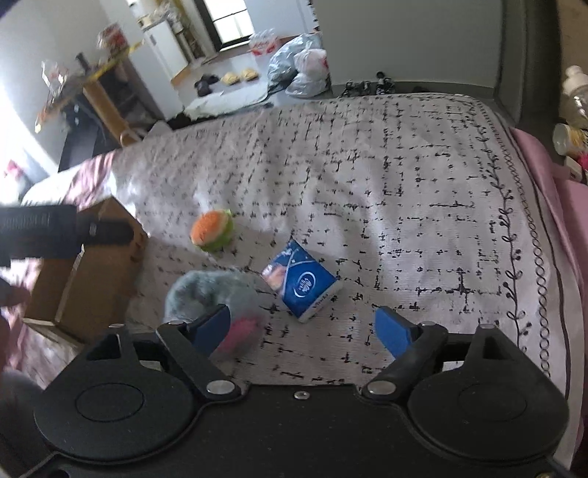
The blue tissue pack is where the cardboard box at (x=82, y=294) has to end up. Which way does it move, left or right?
right
Is the width of the blue tissue pack over 2 centimetres? True or false?
true
